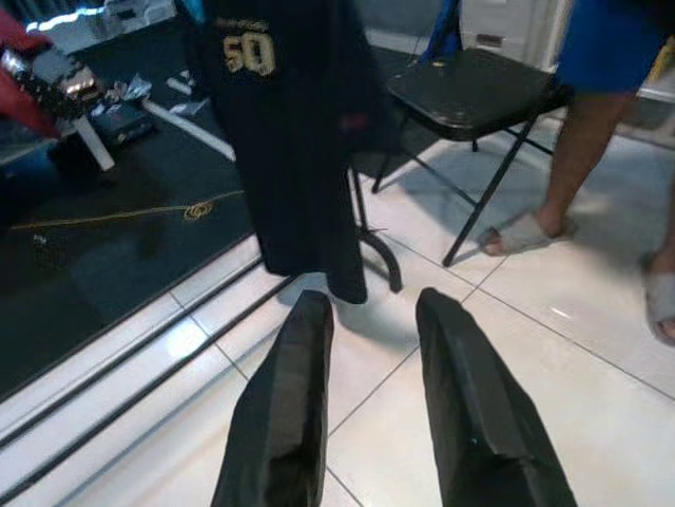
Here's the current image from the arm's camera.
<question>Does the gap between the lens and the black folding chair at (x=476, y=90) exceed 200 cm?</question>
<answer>No</answer>
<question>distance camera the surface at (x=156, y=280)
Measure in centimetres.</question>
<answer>117.4 cm or so.</answer>
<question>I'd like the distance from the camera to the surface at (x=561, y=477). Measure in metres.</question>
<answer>The depth is 0.064 m.</answer>
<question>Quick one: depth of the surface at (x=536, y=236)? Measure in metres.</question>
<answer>It's about 1.058 m away.</answer>
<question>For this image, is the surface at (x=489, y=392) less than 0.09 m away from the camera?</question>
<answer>Yes</answer>
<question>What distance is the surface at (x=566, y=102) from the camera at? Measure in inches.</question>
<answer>Depth: 35.9 in.</answer>
